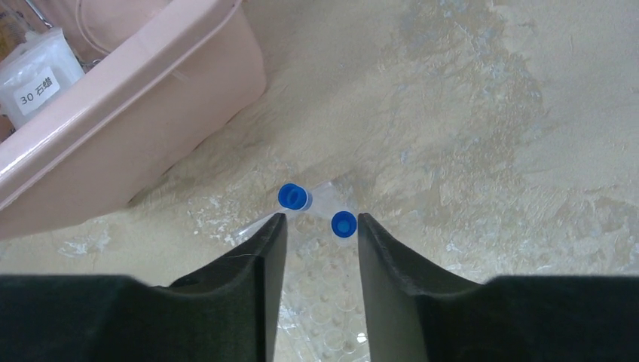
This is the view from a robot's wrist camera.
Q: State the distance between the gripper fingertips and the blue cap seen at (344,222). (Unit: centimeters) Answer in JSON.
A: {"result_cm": 1.7}
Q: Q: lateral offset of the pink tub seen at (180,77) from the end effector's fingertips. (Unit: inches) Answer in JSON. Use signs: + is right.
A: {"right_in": -2.1}
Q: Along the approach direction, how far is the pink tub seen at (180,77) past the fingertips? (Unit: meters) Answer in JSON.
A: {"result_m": 0.030}
